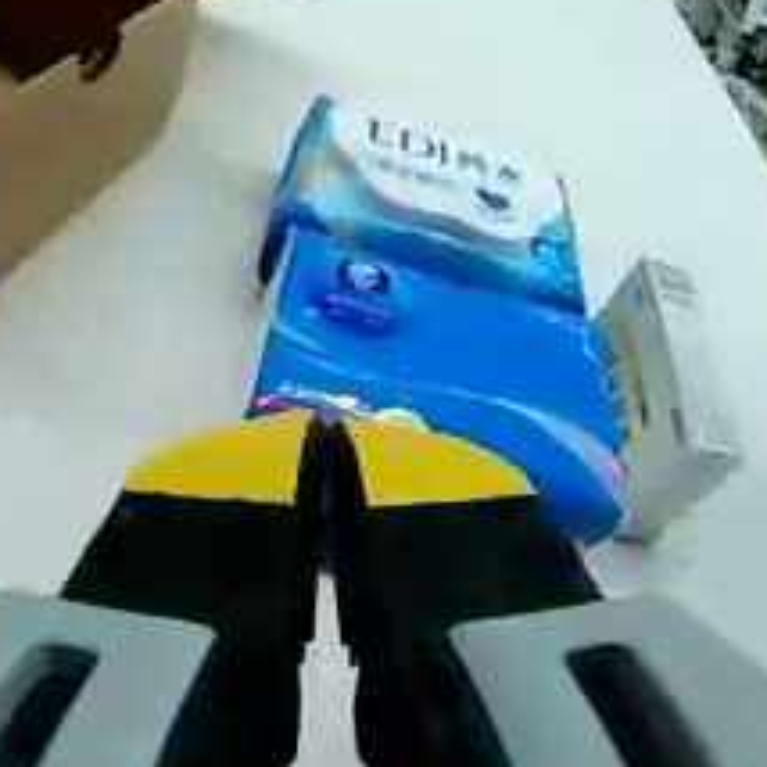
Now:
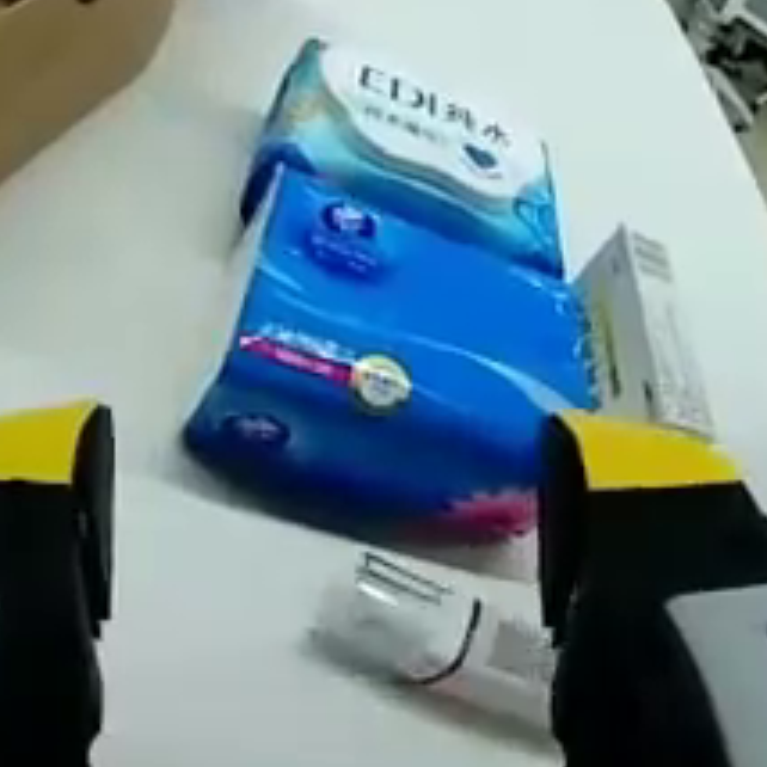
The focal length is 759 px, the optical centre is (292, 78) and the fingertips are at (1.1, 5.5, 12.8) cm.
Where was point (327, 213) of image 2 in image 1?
[342, 270]
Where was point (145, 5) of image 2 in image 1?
[154, 73]
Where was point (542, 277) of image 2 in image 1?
[563, 315]
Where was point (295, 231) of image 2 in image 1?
[310, 290]
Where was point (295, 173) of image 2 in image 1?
[308, 233]
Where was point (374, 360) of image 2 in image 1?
[393, 411]
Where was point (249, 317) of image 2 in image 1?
[266, 378]
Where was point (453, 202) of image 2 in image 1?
[468, 248]
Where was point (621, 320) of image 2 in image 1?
[647, 351]
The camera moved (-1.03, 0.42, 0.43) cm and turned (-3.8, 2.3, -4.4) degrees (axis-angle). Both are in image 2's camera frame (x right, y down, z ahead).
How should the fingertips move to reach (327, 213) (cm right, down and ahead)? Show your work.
Same point in image 1: (342, 270)
Lens distortion: small
Without the rotation = (342, 270) rotated by (3.8, -2.3, 4.4) degrees = (298, 219)
Shift in x = 298 − 327 = -29 px
Pixels from centre = 298 − 292 = 6 px
Depth = (focal length × move right − pixels from centre × move ahead) ÷ shift = (759 × (-1.03) − 6 × 0.43) ÷ (-29) = (-781.77 − 2.58) ÷ (-29) = -784.35 ÷ (-29) = 27.0 cm
Right of the camera = (x − centre x) × depth ÷ focal length = (327 − 292) × 27.0 ÷ 759 = 1.2 cm
Down from the camera = (y − centre y) × depth ÷ focal length = (213 − 78) × 27.0 ÷ 759 = 4.8 cm
From the fingertips = (right, down, depth) − fingertips = (1.2, 4.8, 27.0) − (1.1, 5.5, 12.8) = (0.1, -0.7, 14.2) cm
Would the fingertips close on that exact spot? no
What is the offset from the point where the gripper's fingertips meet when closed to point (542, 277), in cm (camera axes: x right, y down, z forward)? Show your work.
Same point in image 1: (563, 315)
Lens distortion: too large to triangulate
Estimated depth ≈ 28.4 cm
Right of the camera ≈ 10.0 cm
Down from the camera ≈ 7.9 cm
From the fingertips = (right, down, depth) − fingertips = (10.0, 7.9, 28.4) − (1.1, 5.5, 12.8) = (8.9, 2.4, 15.6) cm
Would the fingertips close on that exact spot? no
